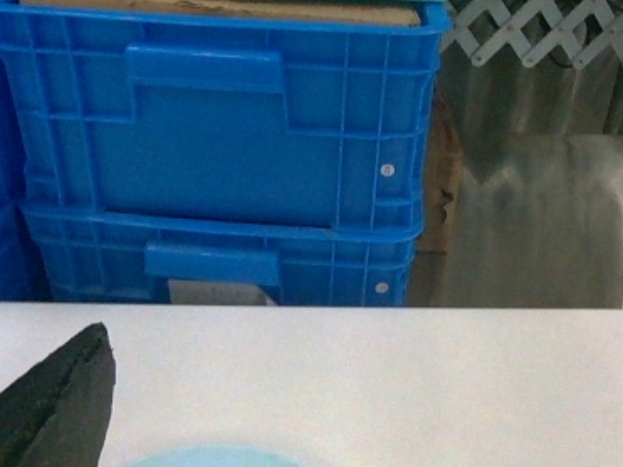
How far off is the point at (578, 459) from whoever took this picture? Approximately 15.9 inches.
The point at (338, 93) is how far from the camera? Around 18.1 inches.
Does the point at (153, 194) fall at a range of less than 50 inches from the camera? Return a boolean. True
